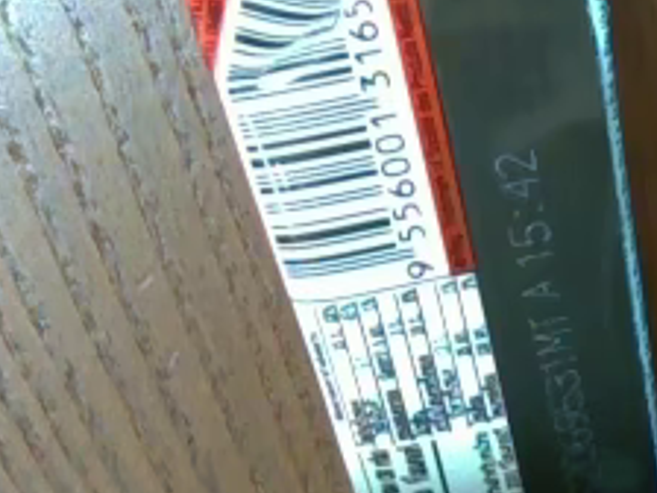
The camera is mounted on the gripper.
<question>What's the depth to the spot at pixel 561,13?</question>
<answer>roughly 7.4 centimetres</answer>
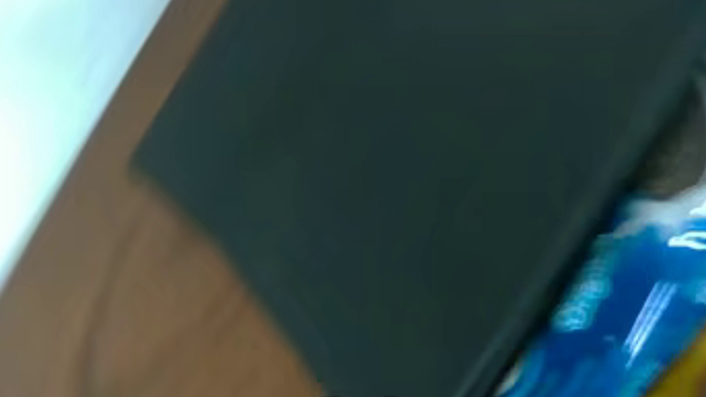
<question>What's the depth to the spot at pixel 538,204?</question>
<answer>roughly 21.8 centimetres</answer>
